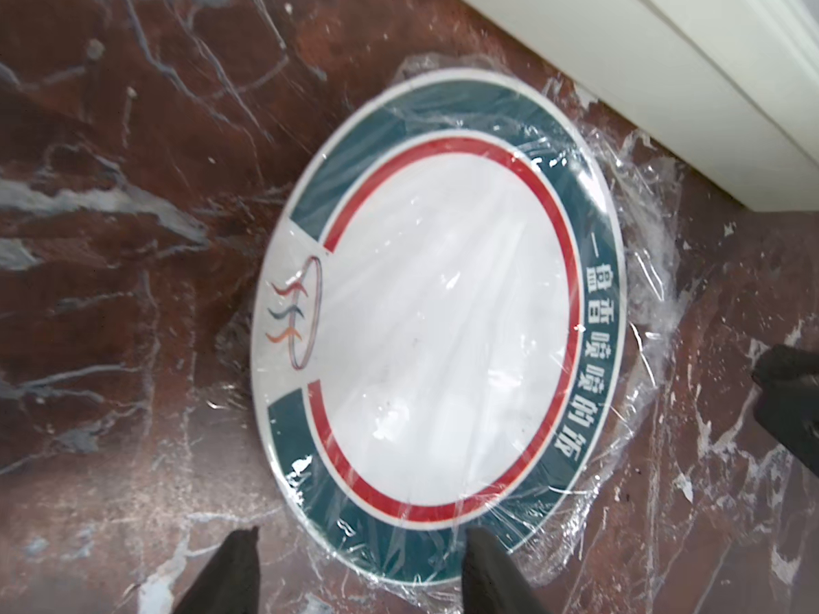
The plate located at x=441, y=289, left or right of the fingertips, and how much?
right: 3.3 centimeters
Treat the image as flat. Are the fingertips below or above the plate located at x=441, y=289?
below
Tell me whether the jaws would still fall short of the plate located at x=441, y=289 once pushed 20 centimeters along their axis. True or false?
false
